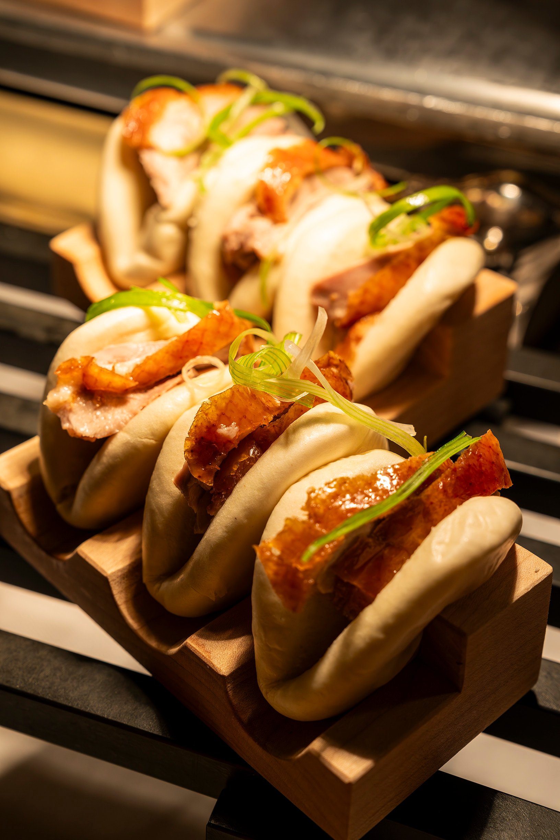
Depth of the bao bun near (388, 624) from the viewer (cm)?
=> 34.2
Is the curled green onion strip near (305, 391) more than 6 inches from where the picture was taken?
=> Yes.
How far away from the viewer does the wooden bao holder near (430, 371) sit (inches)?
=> 19.8
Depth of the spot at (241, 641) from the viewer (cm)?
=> 39.4
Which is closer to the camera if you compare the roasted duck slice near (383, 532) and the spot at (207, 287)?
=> roasted duck slice near (383, 532)
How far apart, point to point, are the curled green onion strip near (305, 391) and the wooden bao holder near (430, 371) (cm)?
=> 13.2
